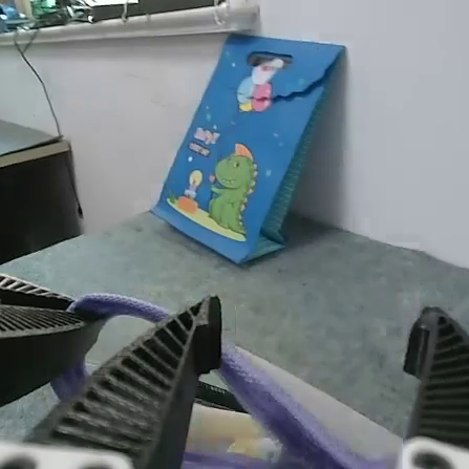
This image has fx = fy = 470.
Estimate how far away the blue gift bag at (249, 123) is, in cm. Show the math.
Real size: about 26.2 cm
Edge pixels: (211, 248), (276, 38)
Size in pixels = sqrt((276 - 211)^2 + (248 - 38)^2) = 220 px
Distance from the camera = focal length * real size / size in pixels = 470 * 26.2 / 220 = 56.0 cm
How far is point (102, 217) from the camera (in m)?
1.09
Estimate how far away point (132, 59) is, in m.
0.78
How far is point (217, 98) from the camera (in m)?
0.62
